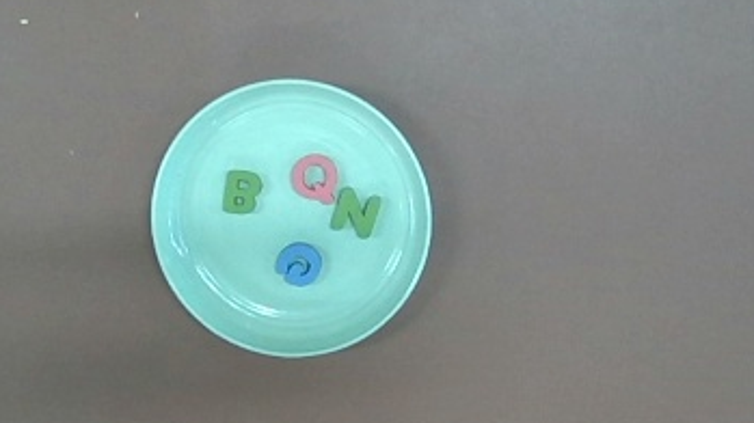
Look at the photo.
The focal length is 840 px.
the plate @ column 292, row 210 width, estimated:
7.7 in
lens-to-plate @ column 292, row 210 distance:
24.0 in
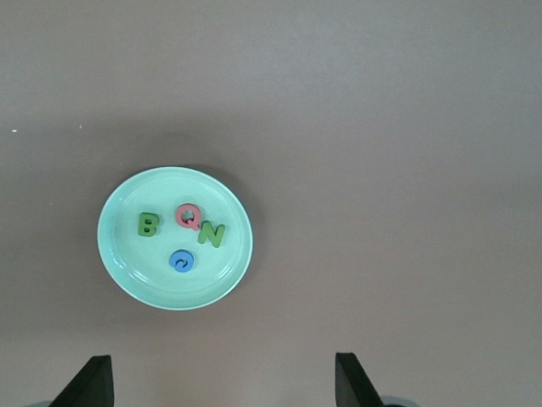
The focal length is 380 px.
lens-to-plate distance:
19.9 in
